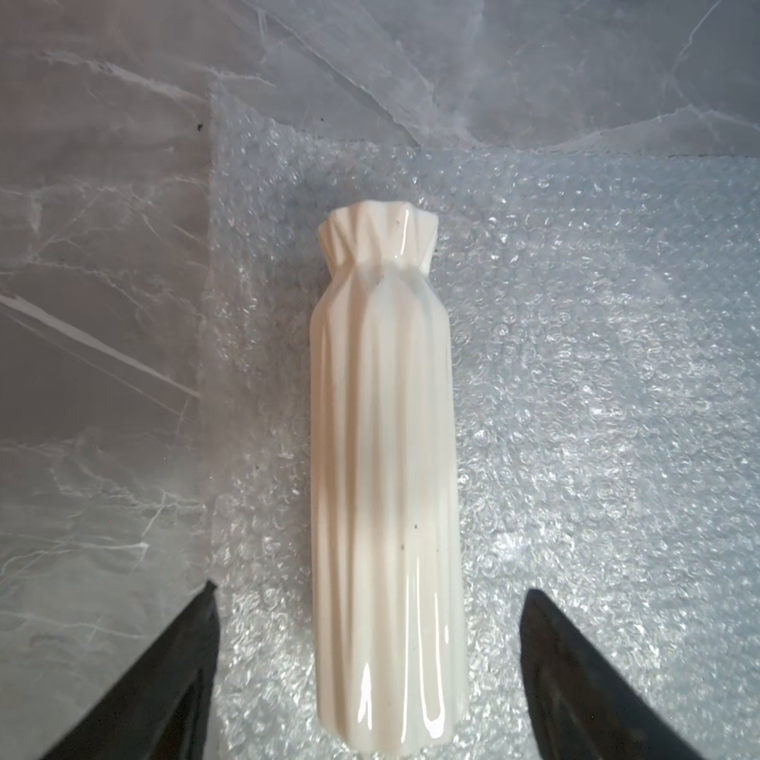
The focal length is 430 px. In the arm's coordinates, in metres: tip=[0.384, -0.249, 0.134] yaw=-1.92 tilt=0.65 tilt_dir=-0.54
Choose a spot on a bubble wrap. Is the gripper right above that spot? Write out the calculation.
Bubble wrap: pixel (688, 307)
Spot straight below the gripper: (354, 555)
Offset right in the image ≈ 0.193 m
Offset up in the image ≈ 0.109 m
Image right, in the arm's axes = (cos(yaw), sin(yaw)) = (cos(-1.92), sin(-1.92)) = (-0.342, -0.940)
Image up, in the arm's axes = (-sin(yaw), cos(yaw)) = (0.940, -0.342)
Move = offset right × image right + offset up × image up = 0.193 × (-0.342, -0.940) + 0.109 × (0.940, -0.342) = (0.036, -0.219) m
Target = tip + move = (0.384, -0.249) + (0.036, -0.219) = (0.420, -0.468) m
Distance to move = √(0.036² + (-0.219)²) = 0.222 m
Lined up (within 0.02 m)? 0.222 ≥ 0.02, so no
